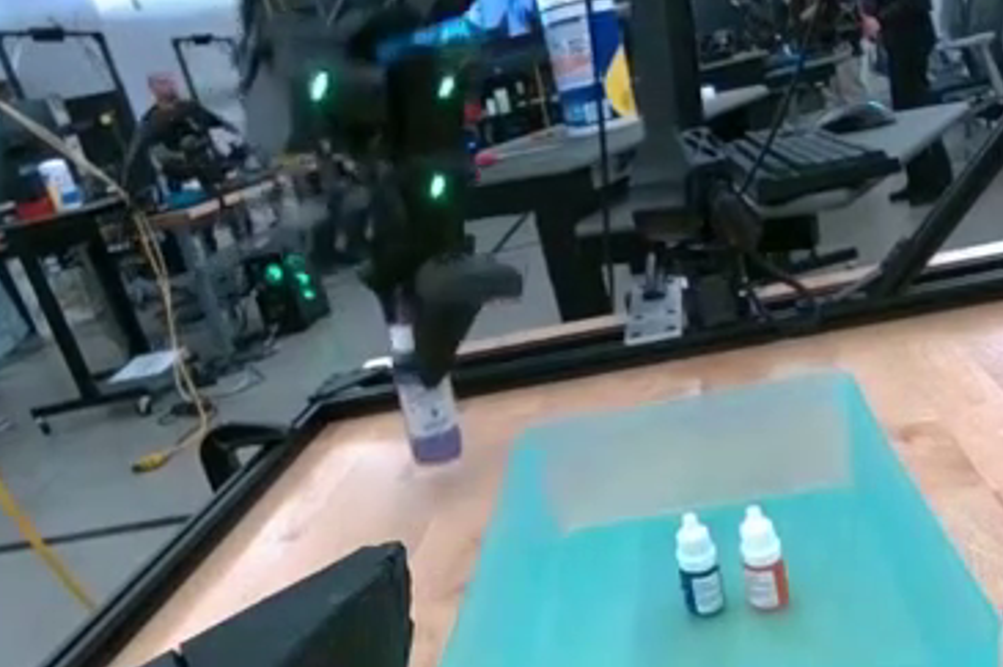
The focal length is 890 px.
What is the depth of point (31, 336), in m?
4.039
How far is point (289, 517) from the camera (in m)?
0.629
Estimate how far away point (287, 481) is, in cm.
69.3
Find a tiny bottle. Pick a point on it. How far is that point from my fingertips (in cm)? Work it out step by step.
Where the fingertips would meet: at (703, 559), depth ~ 11.0 cm
Tiny bottle: at (696, 550), depth ~ 41.0 cm
Ahead = object depth - fingertip depth = 41.0 - 11.0 = 30.0 cm
Right of the fingertips ~ 2.5 cm
Down from the fingertips ~ 4.8 cm
Distance = sqrt(ahead**2 + right**2 + down**2) = sqrt(30.0**2 + 2.5**2 + 4.8**2) = 30.5 cm
